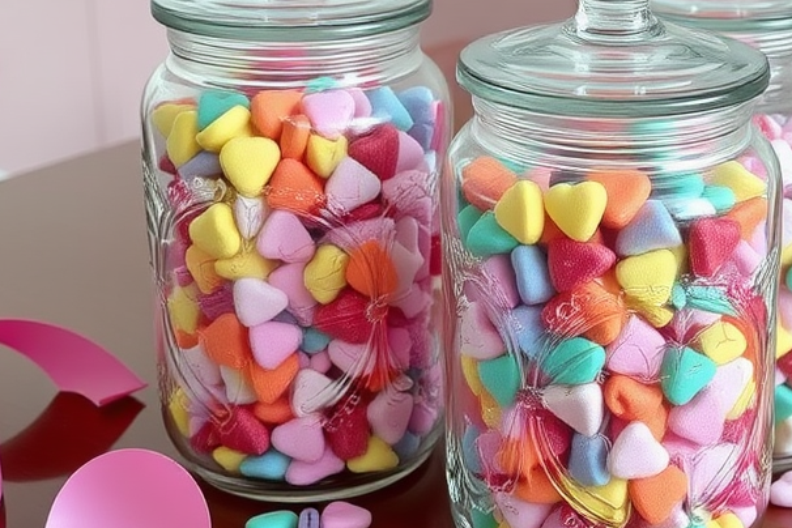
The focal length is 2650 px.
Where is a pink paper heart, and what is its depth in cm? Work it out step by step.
Position in the image: (128, 524)
Opposite edges: (46, 524), (208, 524)
Span in pixels = 208 - 46 = 162 px
Real span ≈ 6.0 cm
Depth = focal length × real span / span in pixels = 2650 × 6.0 / 162 = 98.1 cm
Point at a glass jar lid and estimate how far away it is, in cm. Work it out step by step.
Position in the image: (613, 39)
Opposite edges: (465, 47), (765, 59)
Span in pixels = √((765 - 465)² + (59 - 47)²) = 300 px
Real span ≈ 10.7 cm
Depth = focal length × real span / span in pixels = 2650 × 10.7 / 300 = 94.5 cm
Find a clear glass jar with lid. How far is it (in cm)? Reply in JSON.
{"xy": [608, 290], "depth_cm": 92.4}
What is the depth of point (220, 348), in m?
1.010
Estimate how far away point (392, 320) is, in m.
1.027
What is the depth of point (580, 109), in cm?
92.0
